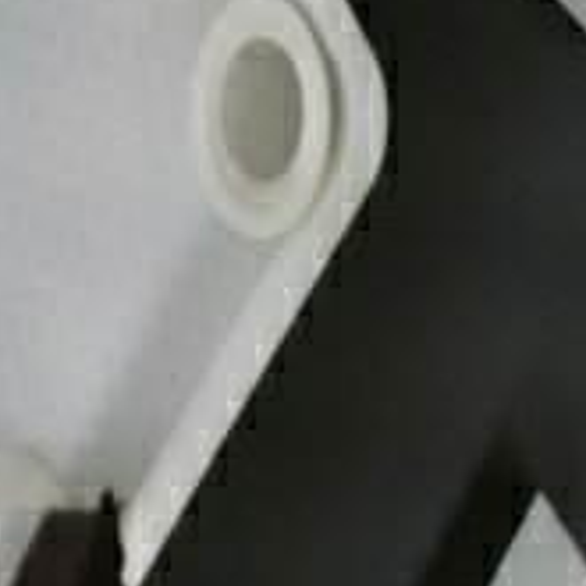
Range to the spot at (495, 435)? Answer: 17.9 cm from the camera.
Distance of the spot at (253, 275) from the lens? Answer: It's 16.5 cm away.
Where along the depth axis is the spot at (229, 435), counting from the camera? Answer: The camera is 17.2 cm from the spot at (229, 435).
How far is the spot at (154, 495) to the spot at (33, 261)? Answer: Best guess: 5.1 cm.
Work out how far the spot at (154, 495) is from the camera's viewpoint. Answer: Its depth is about 17.0 cm.
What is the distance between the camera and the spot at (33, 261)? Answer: The spot at (33, 261) sits about 16.2 cm away.
